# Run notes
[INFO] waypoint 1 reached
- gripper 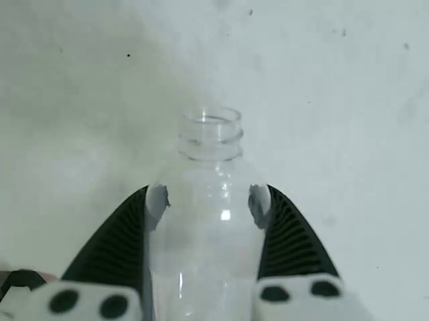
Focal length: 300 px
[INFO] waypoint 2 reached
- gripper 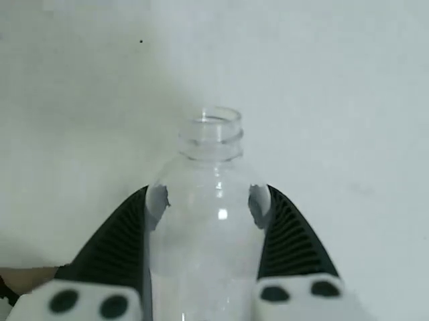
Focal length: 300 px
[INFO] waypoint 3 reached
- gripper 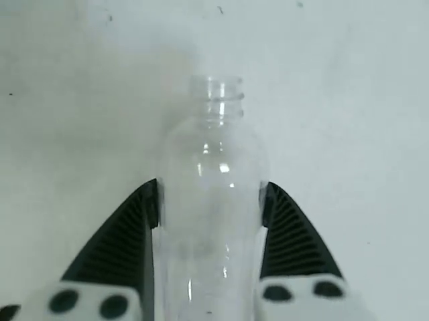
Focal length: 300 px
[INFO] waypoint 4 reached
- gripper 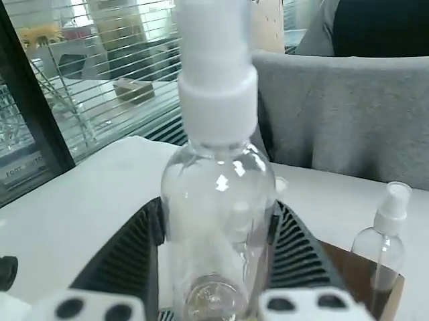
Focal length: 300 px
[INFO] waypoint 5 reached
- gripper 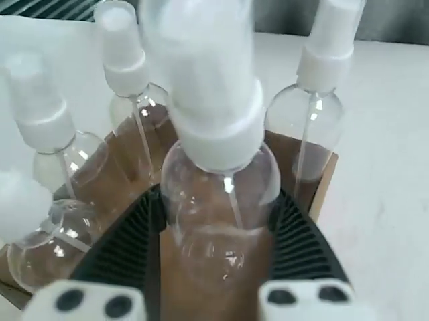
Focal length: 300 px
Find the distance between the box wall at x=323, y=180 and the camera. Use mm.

Approx. 189 millimetres

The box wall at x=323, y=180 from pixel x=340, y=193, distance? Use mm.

Approx. 63 millimetres

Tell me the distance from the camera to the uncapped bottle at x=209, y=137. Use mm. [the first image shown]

Approx. 152 millimetres

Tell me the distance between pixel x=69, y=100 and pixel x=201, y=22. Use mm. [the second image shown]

Approx. 73 millimetres

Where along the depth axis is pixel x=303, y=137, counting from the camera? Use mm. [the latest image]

Approx. 166 millimetres

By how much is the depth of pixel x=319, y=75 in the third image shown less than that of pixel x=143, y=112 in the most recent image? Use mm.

49 millimetres

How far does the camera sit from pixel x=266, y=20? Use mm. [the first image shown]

Approx. 135 millimetres

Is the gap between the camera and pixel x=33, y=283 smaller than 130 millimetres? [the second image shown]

No

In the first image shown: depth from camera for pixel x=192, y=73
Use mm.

Approx. 140 millimetres

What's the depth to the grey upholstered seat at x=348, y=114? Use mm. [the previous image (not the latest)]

Approx. 458 millimetres

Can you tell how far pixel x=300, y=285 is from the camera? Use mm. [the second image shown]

Approx. 76 millimetres

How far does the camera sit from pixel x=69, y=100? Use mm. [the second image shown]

Approx. 145 millimetres

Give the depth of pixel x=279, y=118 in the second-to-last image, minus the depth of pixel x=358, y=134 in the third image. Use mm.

384 millimetres

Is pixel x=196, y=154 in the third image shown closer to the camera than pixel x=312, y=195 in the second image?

Yes

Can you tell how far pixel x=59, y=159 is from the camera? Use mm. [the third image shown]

Approx. 145 millimetres

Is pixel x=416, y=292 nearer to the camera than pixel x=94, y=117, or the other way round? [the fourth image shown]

Pixel x=416, y=292

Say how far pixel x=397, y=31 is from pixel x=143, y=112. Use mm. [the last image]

Approx. 331 millimetres

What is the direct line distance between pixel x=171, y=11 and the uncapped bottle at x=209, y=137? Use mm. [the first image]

Approx. 59 millimetres

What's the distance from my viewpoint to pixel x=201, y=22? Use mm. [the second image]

Approx. 135 millimetres

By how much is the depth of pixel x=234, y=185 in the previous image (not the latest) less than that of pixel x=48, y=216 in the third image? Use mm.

49 millimetres

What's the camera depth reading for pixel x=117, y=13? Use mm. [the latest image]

Approx. 144 millimetres

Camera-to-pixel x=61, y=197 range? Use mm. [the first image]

Approx. 157 millimetres

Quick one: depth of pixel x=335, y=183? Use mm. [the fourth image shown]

Approx. 464 millimetres

